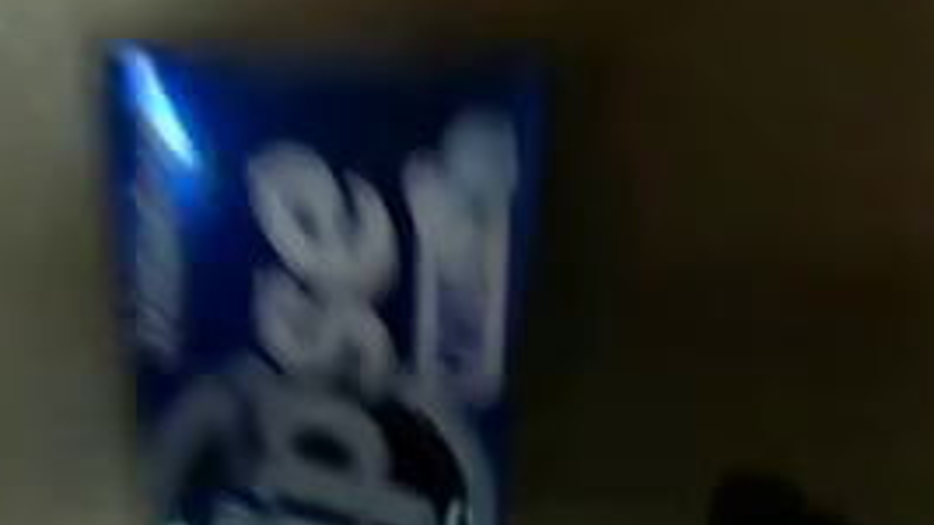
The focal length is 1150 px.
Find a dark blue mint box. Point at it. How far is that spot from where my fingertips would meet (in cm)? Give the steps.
Where the fingertips would meet: pixel (357, 472), depth ≈ 9.9 cm
Dark blue mint box: pixel (327, 180), depth ≈ 9.3 cm
Ahead = object depth - fingertip depth = 9.3 - 9.9 = -0.6 cm
Right of the fingertips ≈ -0.2 cm
Down from the fingertips ≈ -2.6 cm
Straight-line distance = √(ahead² + right² + down²) = √((-0.6)² + (-0.2)² + (-2.6)²) = 2.7 cm
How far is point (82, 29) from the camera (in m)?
0.116
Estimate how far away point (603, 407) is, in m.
0.122
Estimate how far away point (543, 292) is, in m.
0.120
